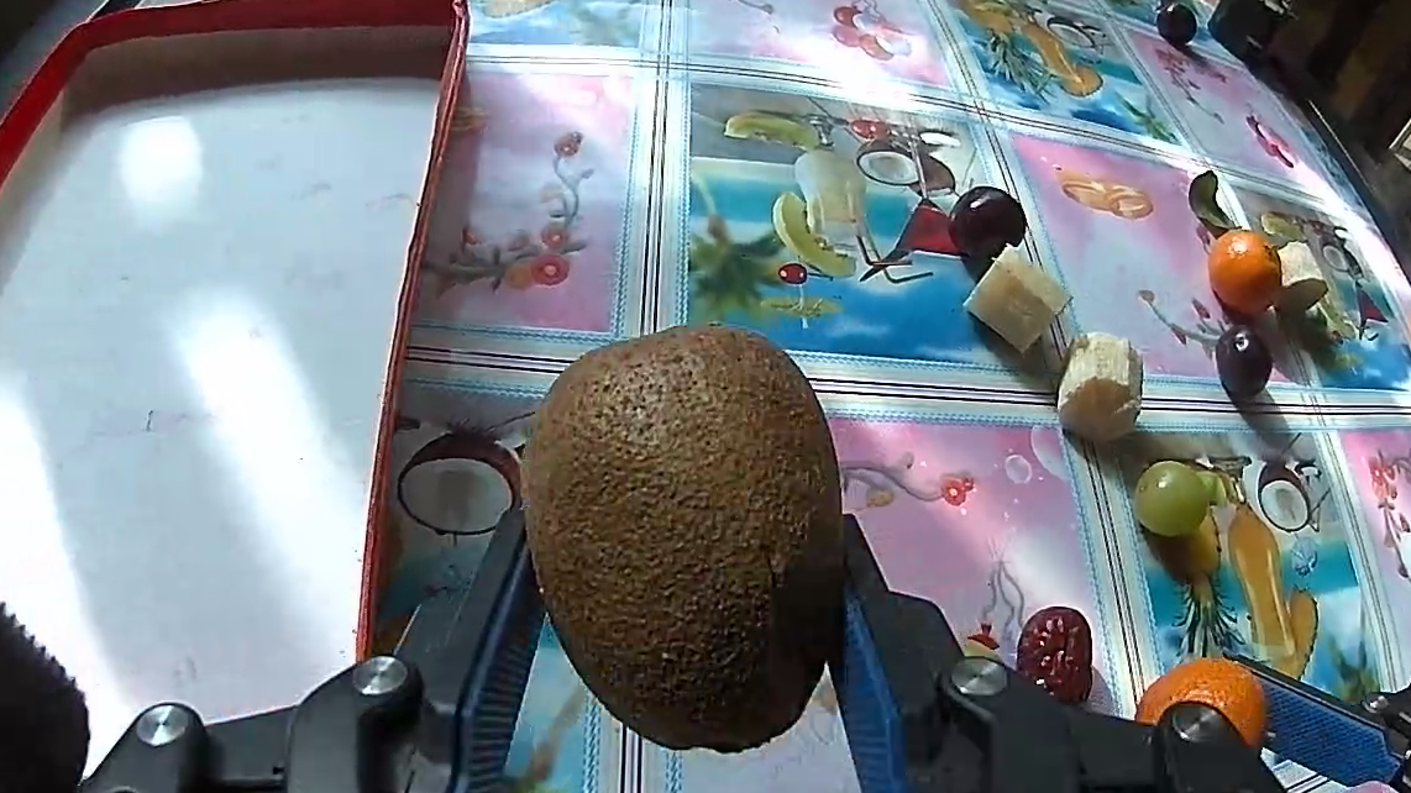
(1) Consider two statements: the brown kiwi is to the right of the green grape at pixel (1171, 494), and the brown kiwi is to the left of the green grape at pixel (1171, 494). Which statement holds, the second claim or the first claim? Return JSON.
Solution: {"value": "the second claim"}
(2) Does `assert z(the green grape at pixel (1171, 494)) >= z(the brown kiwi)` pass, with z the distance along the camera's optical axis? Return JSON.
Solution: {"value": "yes"}
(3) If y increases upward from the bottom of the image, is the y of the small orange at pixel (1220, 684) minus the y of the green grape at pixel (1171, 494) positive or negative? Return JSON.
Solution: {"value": "negative"}
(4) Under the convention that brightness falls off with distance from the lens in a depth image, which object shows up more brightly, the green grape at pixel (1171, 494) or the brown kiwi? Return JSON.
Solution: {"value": "the brown kiwi"}
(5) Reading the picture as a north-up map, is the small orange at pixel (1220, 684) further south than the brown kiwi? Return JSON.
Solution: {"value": "yes"}
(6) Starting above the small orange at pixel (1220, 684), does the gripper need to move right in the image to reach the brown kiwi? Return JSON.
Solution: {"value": "no"}
